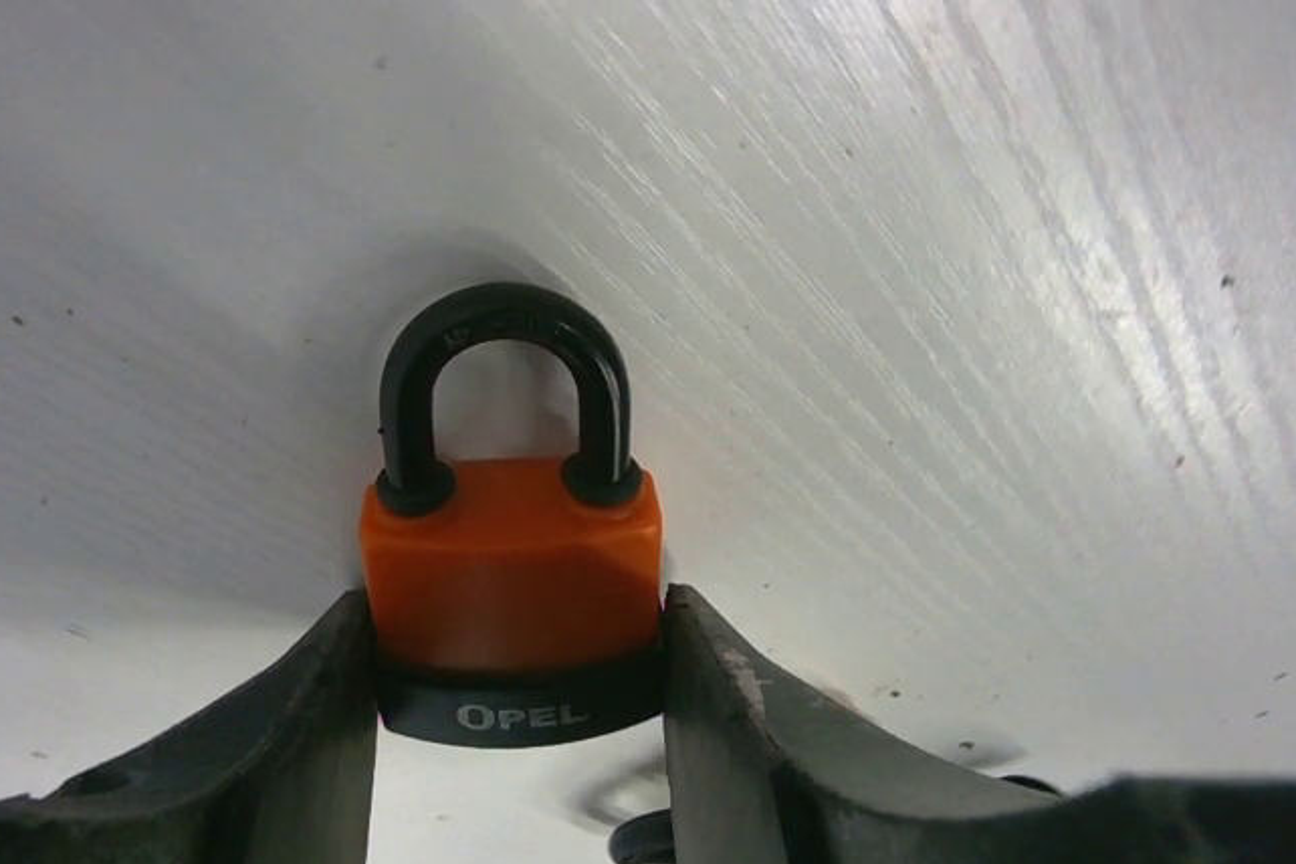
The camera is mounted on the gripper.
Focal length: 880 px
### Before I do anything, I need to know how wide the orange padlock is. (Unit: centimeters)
Maybe 4.1cm.

